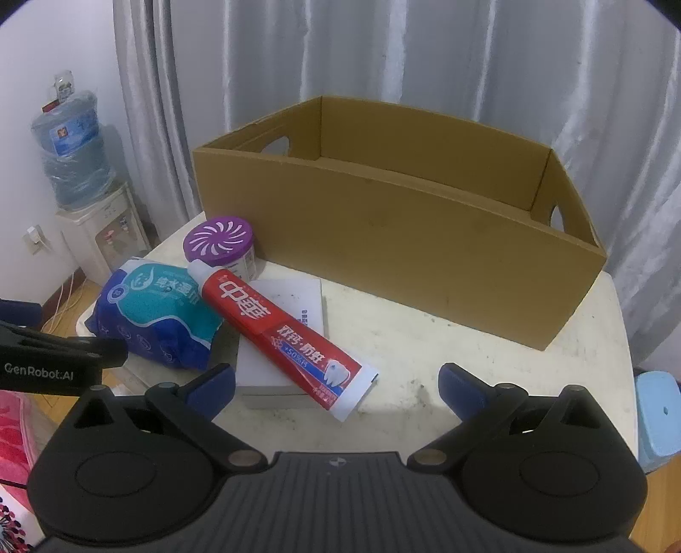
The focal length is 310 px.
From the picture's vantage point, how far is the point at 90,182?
2.696 feet

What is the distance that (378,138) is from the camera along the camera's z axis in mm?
449

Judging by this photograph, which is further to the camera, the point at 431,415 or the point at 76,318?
the point at 76,318

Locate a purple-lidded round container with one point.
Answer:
(219, 243)

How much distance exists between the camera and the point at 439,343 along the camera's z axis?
9.81 inches

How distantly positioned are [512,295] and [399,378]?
0.11 meters

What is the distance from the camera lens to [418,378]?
0.23 m

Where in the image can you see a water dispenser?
(98, 226)

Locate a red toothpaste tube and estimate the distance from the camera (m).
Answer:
(281, 332), 0.186 m

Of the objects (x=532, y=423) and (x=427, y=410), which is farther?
(x=427, y=410)

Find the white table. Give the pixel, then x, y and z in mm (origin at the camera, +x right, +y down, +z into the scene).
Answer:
(468, 353), at (112, 53, 242)

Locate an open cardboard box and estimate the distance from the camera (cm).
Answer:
[404, 247], 23.6 cm

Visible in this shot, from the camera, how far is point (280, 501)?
4.4 centimetres

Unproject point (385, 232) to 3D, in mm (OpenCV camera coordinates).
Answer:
(38, -45, 235)

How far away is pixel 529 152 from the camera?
1.155 ft

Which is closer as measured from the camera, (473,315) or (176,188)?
(473,315)

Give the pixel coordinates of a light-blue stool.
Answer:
[658, 409]

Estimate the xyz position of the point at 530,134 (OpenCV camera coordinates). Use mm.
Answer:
(333, -267, 409)

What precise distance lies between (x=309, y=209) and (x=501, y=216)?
0.15 m

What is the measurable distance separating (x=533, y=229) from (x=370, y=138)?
13.83 inches

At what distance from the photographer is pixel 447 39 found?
1.223ft

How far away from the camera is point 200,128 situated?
61.4 cm

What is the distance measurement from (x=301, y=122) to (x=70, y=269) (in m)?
1.34
